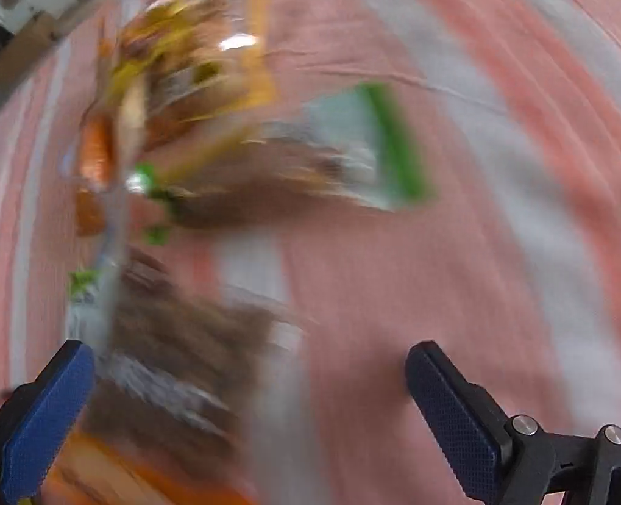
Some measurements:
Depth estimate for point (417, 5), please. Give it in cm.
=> 15
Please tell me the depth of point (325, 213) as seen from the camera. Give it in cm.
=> 14
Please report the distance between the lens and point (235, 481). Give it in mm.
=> 118
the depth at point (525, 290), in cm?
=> 11
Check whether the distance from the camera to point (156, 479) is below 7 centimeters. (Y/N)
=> N
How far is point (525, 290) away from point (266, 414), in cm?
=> 10
